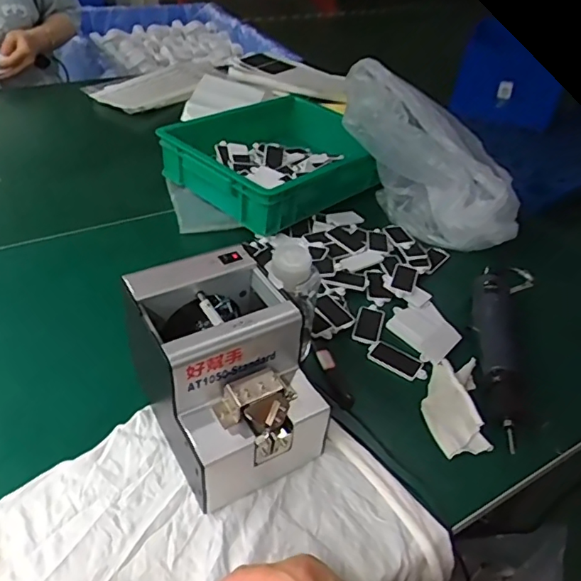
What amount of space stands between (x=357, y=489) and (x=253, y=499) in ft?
0.317

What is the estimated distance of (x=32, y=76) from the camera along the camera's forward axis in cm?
120.2

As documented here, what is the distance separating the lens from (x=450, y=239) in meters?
0.756

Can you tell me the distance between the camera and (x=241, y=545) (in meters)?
0.441

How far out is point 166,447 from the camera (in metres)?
0.502

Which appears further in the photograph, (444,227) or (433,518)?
(444,227)

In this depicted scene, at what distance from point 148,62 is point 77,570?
1.448 metres

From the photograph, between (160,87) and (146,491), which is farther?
(160,87)

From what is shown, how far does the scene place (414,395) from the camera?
0.577 m

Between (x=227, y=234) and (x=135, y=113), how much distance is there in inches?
17.52

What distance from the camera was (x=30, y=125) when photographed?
42.84 inches

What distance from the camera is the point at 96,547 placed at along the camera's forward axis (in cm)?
43.2

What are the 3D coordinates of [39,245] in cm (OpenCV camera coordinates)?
(-33.8, -6.1, 70.7)

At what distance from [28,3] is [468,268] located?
43.27 inches

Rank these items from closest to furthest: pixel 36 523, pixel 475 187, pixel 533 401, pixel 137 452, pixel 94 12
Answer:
pixel 36 523 < pixel 137 452 < pixel 533 401 < pixel 475 187 < pixel 94 12

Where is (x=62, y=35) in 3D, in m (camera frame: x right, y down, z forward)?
(-0.540, -0.606, 1.244)

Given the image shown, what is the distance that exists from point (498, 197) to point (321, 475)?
0.471 meters

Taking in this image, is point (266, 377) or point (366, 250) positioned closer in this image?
point (266, 377)

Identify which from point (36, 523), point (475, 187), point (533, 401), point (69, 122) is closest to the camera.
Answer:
point (36, 523)

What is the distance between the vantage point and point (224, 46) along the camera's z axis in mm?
1615

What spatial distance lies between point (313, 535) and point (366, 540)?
1.82 inches

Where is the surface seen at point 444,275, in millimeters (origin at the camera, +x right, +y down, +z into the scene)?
(221, -21, 751)

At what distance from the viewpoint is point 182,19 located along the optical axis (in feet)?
5.462
